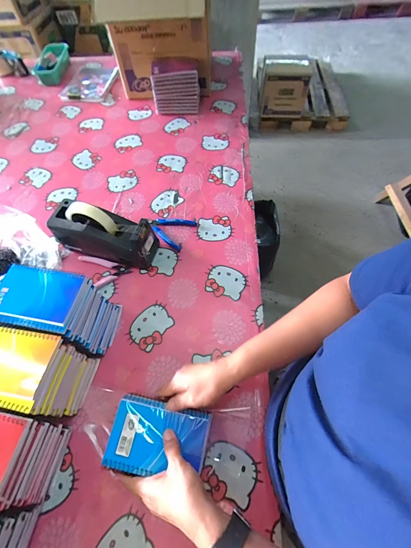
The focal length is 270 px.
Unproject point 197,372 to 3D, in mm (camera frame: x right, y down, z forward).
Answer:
(-11, 134, 369)

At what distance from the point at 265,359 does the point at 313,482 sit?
0.467 feet

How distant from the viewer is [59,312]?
0.397 metres

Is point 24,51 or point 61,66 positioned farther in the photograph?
point 24,51

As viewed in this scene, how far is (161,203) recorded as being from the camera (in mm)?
676

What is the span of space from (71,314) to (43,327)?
39 millimetres

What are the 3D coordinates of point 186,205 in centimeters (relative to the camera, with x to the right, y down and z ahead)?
(-4.6, -17.0, 66.6)

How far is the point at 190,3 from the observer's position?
67.0 centimetres

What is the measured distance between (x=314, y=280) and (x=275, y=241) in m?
0.383

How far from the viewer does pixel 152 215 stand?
65.4cm

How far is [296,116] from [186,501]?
93.74 inches

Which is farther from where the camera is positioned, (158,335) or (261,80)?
(261,80)

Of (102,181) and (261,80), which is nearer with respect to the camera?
(102,181)

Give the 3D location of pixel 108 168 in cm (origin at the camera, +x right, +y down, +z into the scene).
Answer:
(-26.9, -29.3, 74.5)

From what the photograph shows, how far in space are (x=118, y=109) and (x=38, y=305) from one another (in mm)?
771

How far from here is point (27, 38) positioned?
1691 millimetres

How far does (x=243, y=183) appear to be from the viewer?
0.699 metres

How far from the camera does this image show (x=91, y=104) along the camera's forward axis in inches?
35.44

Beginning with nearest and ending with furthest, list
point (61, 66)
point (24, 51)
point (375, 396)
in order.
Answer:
point (375, 396) → point (61, 66) → point (24, 51)

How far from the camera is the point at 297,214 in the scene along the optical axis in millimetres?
1714

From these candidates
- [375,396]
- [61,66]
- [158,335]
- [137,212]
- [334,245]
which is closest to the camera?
[375,396]

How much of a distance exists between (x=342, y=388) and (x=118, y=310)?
41.2 cm

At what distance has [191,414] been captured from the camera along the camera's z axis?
15.39 inches
